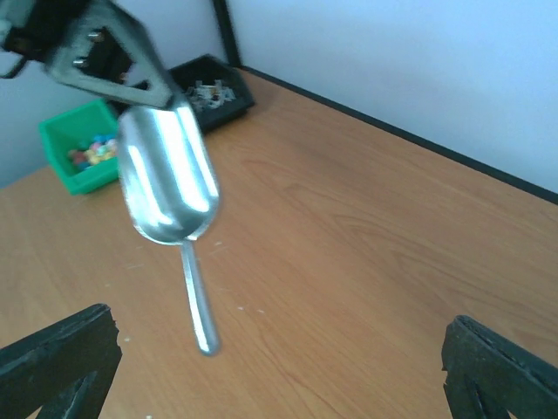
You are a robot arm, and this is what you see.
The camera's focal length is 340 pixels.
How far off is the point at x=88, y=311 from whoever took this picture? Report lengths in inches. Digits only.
3.3
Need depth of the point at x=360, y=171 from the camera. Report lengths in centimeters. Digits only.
52.7
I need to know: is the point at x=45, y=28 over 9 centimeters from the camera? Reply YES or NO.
YES
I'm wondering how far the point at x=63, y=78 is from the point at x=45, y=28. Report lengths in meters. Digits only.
0.032
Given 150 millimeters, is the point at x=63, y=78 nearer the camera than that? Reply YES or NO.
NO
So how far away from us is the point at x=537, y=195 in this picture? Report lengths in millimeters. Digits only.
457
